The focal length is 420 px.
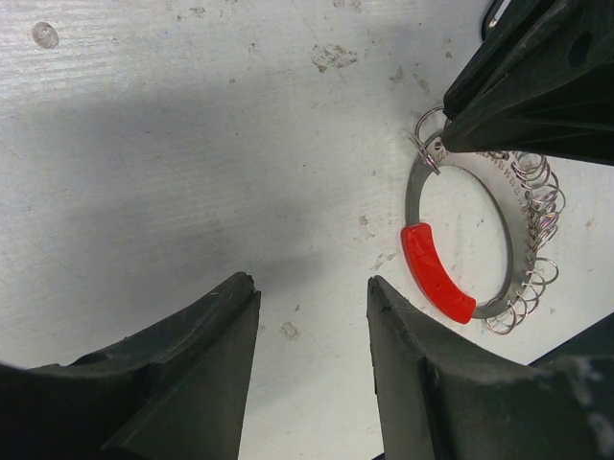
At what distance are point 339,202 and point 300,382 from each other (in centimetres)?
9.2

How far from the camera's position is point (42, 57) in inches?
5.09

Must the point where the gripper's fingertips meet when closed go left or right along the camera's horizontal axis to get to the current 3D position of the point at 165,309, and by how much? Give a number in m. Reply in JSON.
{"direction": "left", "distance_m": 0.057}

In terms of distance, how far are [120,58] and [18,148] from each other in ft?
0.14

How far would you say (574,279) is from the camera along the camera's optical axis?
307 millimetres

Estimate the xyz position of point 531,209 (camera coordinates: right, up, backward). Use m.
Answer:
(0.143, 0.013, -0.257)

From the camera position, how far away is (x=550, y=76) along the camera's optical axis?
0.376ft

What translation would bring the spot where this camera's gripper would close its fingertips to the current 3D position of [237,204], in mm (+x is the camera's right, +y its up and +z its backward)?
(-29, 29, -20)

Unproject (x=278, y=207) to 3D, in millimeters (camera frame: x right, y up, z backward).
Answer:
(-12, 10, -178)

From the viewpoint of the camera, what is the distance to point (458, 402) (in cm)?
4.5

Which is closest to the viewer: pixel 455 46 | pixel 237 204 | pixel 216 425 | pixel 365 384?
pixel 216 425

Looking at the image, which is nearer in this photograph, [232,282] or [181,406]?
[181,406]

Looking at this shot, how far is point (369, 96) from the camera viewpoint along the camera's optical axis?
0.18 m

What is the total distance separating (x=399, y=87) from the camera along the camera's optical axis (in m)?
0.19

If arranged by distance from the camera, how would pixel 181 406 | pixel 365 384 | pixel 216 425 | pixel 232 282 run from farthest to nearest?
1. pixel 365 384
2. pixel 232 282
3. pixel 216 425
4. pixel 181 406

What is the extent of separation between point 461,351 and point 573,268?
283 mm

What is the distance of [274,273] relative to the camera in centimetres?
18.5

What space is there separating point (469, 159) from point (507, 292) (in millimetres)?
103

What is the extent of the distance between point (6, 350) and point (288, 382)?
0.380ft

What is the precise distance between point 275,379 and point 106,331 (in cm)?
8.1

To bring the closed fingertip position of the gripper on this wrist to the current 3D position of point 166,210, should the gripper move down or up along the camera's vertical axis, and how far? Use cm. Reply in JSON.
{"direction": "up", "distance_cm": 2.6}

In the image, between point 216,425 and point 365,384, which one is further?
point 365,384

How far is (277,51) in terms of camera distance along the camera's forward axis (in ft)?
0.53

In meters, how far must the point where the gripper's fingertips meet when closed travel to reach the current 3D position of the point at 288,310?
0.05

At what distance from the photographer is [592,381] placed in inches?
1.20

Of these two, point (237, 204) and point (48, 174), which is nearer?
point (48, 174)

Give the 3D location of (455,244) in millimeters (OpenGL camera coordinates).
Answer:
(85, -9, -235)
